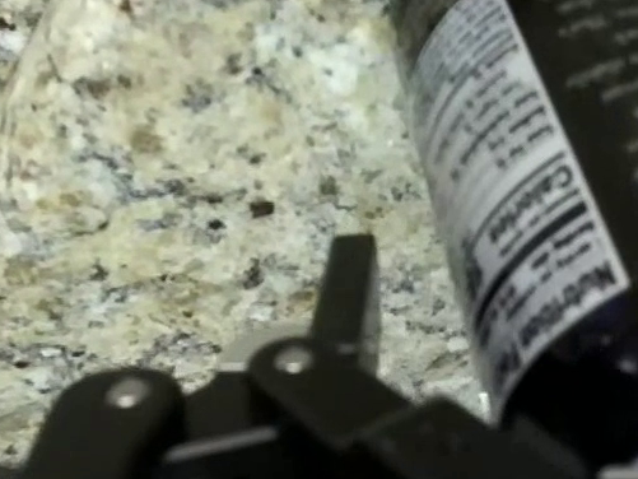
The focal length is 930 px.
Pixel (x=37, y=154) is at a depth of 220mm.
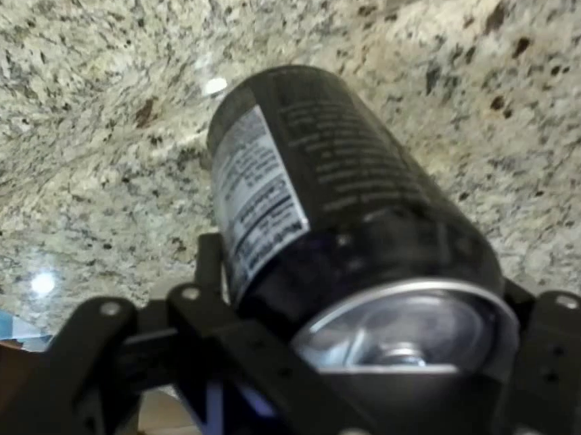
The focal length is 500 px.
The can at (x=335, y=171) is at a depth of 127mm.
